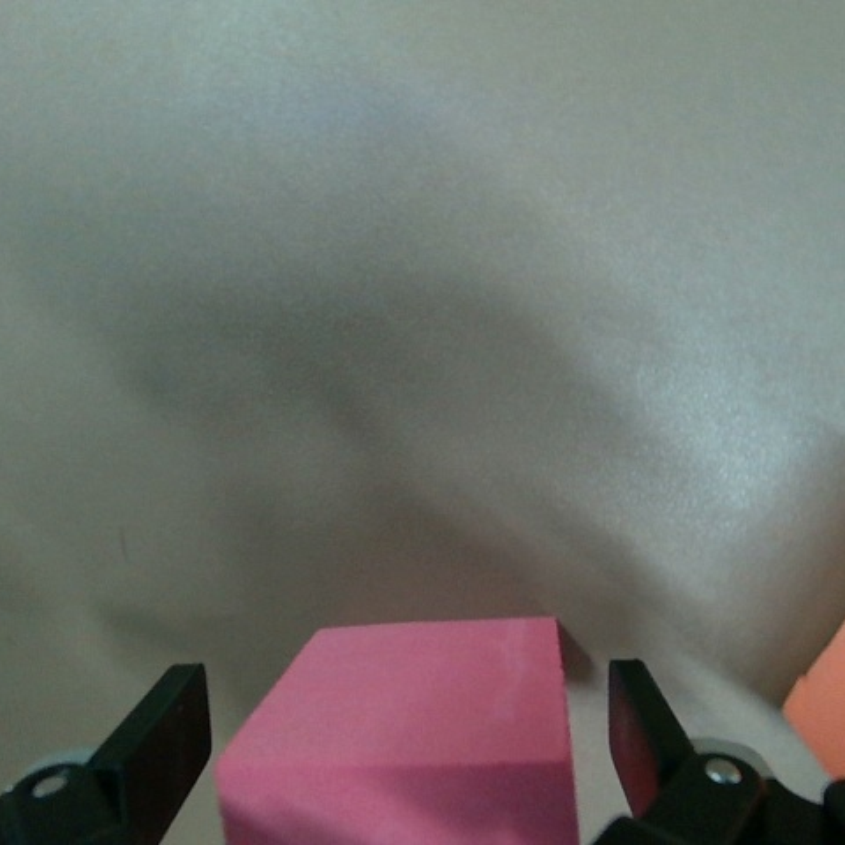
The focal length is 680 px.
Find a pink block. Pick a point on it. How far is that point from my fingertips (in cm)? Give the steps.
Where the fingertips would meet: pixel (410, 673), depth ~ 16.4 cm
Pink block: pixel (412, 731), depth ~ 11.6 cm
Ahead = object depth - fingertip depth = 11.6 - 16.4 = -4.8 cm
Right of the fingertips ~ 0.4 cm
Down from the fingertips ~ -0.7 cm
Straight-line distance = sqrt(ahead**2 + right**2 + down**2) = sqrt((-4.8)**2 + 0.4**2 + (-0.7)**2) = 4.9 cm
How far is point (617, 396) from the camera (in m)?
0.155
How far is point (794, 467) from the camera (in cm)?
15.2
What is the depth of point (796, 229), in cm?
14.7
